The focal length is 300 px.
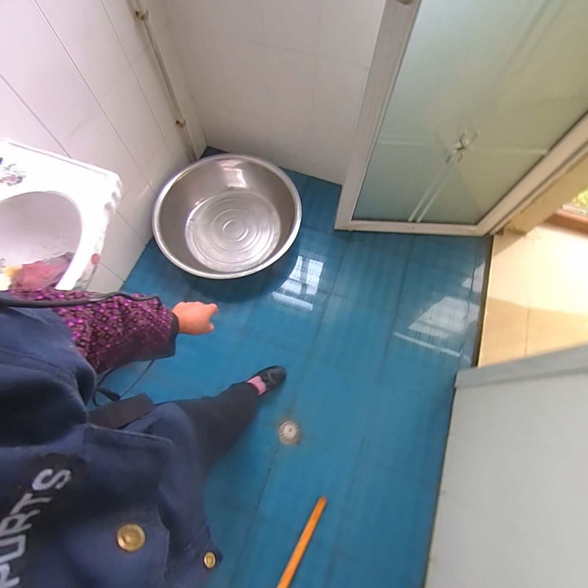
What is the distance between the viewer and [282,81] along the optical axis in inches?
46.58

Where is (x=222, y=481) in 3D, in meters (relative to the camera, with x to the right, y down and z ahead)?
(-0.258, 0.679, 1.087)

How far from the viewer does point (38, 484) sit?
0.144 metres

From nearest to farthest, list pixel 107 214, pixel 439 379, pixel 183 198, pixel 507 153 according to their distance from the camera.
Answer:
pixel 107 214 → pixel 507 153 → pixel 439 379 → pixel 183 198

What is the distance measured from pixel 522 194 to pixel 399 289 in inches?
22.80

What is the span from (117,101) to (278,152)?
0.728 meters

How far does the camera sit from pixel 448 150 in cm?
98.8

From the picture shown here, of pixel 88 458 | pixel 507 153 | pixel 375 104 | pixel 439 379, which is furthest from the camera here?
pixel 439 379

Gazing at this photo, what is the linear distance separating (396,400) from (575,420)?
562mm

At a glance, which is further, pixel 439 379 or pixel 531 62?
pixel 439 379

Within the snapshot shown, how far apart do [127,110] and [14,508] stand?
1307mm

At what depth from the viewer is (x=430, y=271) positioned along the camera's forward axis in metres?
1.398

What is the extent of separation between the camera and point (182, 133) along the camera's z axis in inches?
49.29

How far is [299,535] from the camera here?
1.027 meters

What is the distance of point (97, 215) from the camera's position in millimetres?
661

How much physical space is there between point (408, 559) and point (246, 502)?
1.914 ft

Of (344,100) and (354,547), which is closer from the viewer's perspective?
(354,547)

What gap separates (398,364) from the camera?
1.238 metres

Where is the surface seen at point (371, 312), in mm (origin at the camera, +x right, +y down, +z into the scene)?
(338, 82, 1314)

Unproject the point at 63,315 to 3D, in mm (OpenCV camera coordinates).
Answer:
(-224, 21, 293)

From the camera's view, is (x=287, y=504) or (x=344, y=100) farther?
(x=344, y=100)

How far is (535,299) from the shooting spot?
2.054 meters

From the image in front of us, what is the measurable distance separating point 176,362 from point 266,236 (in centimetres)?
67.5
